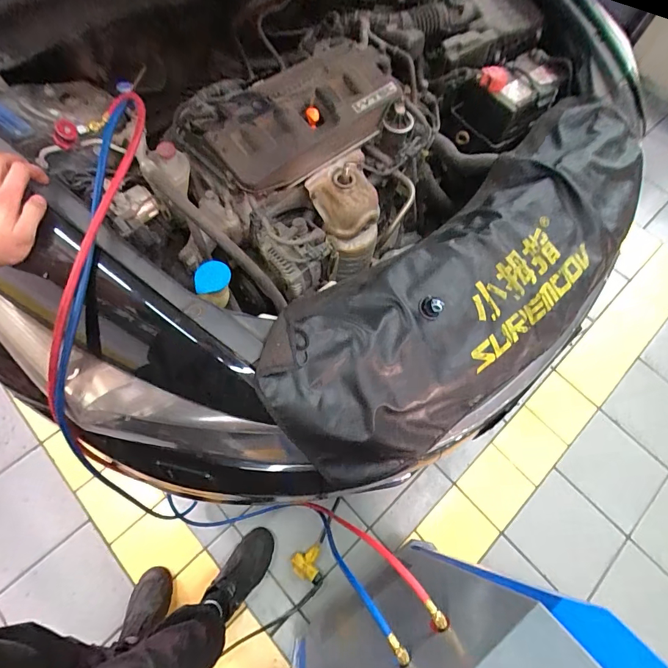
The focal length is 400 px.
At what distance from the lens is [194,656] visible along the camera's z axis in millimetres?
854

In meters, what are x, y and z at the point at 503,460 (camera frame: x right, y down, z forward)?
(0.631, 0.472, 1.478)

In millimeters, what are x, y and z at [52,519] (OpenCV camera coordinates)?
(-894, 591, 1262)

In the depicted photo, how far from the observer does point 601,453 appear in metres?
1.442

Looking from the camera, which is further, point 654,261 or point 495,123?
point 654,261

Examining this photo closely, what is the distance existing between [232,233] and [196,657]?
0.911 metres

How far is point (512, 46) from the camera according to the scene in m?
1.041

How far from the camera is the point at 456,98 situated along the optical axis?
1052 mm

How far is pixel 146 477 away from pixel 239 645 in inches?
28.37

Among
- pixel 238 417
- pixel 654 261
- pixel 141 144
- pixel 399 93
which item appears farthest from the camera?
pixel 654 261

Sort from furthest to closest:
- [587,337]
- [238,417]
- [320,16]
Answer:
1. [587,337]
2. [320,16]
3. [238,417]

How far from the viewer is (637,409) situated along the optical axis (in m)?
1.486

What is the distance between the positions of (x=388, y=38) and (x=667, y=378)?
5.289 ft

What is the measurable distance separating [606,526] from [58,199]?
1.774 m

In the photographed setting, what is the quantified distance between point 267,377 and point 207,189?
49.0 cm

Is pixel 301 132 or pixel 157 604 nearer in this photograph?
pixel 301 132

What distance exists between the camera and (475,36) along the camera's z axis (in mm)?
984

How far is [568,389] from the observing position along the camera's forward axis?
1501 millimetres

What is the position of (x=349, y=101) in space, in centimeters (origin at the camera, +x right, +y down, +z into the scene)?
(3.3, -49.2, 83.9)

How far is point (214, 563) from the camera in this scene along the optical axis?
122.0 cm

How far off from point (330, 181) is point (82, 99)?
0.511m

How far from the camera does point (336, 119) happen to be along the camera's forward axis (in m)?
0.839

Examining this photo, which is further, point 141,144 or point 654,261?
point 654,261
